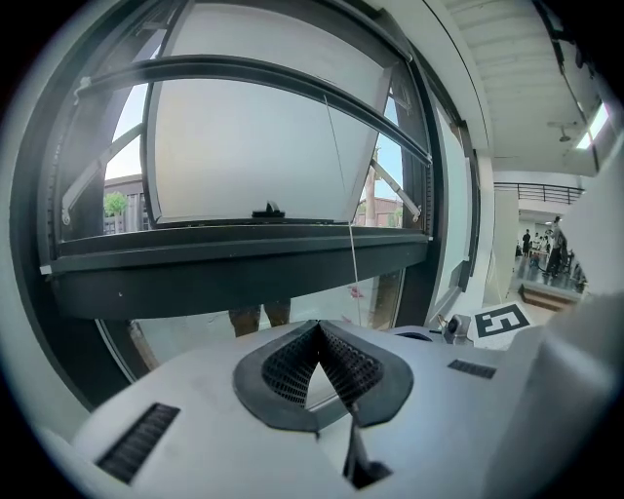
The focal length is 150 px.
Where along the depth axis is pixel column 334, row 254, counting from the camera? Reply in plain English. 221 mm from the camera.
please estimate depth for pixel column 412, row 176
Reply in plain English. Roughly 428 mm from the viewpoint.
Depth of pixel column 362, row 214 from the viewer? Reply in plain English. Around 667 mm.
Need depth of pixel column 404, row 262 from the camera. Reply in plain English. About 346 mm.
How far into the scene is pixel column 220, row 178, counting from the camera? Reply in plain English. Looks like 381 mm.
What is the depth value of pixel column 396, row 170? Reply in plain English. Maybe 488 mm.
